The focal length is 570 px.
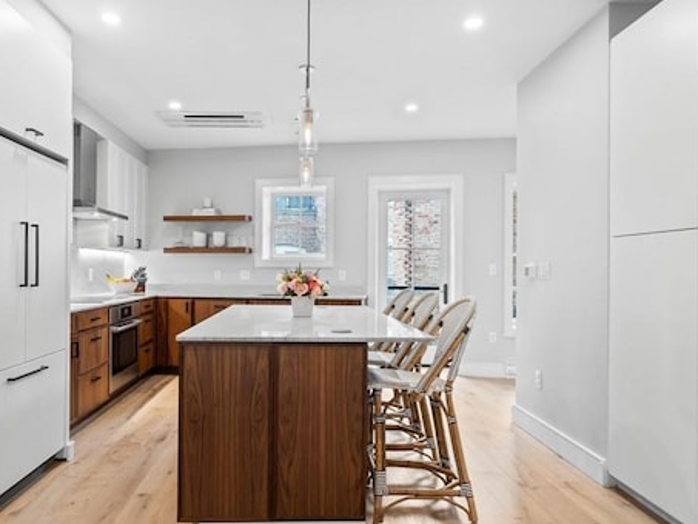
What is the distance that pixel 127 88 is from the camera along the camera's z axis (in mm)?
4382

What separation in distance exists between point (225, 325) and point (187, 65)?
7.16 ft

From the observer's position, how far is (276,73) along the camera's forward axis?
4108 mm

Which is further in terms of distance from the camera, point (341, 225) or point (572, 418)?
point (341, 225)

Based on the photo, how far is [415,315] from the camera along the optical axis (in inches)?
139

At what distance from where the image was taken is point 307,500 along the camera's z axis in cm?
225

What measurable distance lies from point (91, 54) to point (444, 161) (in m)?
3.83

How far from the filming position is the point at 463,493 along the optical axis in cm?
253

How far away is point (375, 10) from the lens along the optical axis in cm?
318

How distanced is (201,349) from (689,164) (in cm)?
215

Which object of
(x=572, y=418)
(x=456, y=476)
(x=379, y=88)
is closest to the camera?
(x=456, y=476)

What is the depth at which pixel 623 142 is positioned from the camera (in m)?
2.99

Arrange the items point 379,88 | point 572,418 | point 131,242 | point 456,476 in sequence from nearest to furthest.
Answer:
point 456,476
point 572,418
point 379,88
point 131,242

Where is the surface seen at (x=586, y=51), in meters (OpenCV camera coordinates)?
(1.36, -1.21, 3.42)

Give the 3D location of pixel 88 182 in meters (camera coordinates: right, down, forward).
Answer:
(-2.29, -0.70, 4.86)

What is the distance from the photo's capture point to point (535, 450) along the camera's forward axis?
143 inches

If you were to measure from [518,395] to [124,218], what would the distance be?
13.0ft

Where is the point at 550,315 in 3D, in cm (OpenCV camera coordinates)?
(130, 35, 375)

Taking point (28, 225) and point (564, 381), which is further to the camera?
point (564, 381)

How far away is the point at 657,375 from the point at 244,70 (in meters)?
3.16

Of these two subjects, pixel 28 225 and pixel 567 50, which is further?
pixel 567 50

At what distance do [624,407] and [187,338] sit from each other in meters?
2.17

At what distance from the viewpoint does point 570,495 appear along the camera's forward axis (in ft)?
9.55
